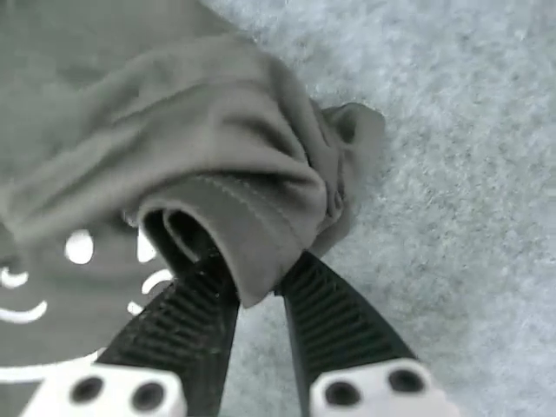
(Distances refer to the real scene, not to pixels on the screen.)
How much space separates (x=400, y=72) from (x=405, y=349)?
97 millimetres

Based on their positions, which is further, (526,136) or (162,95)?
(526,136)

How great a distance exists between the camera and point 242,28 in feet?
0.43

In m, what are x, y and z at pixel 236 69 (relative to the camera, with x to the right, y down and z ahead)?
(-0.012, -0.043, 0.126)

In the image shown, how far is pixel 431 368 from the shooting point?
0.593ft

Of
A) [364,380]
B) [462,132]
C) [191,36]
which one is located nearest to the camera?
[364,380]

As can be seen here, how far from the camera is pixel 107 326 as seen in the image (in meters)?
0.15

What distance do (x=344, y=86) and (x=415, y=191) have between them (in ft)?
0.16

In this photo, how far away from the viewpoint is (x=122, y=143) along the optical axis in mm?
130

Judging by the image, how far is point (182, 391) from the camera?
0.247ft

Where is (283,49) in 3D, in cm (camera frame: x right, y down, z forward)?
(0.3, -5.2, 13.4)

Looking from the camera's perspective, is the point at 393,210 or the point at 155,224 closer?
the point at 155,224

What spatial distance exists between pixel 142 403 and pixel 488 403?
18.5cm

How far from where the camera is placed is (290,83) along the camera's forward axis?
5.12 inches

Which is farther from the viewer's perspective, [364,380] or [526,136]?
[526,136]

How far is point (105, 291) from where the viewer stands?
150mm

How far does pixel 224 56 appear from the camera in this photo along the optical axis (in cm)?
12.6

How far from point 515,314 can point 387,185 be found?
0.09 meters

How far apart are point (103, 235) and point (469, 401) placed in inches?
7.20

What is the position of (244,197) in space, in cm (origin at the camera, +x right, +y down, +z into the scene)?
(-0.9, -0.2, 12.4)

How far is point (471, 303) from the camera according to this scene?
0.564ft

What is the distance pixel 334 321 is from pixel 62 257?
0.346ft

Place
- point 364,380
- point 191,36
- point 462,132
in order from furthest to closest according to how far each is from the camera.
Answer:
point 462,132 > point 191,36 > point 364,380
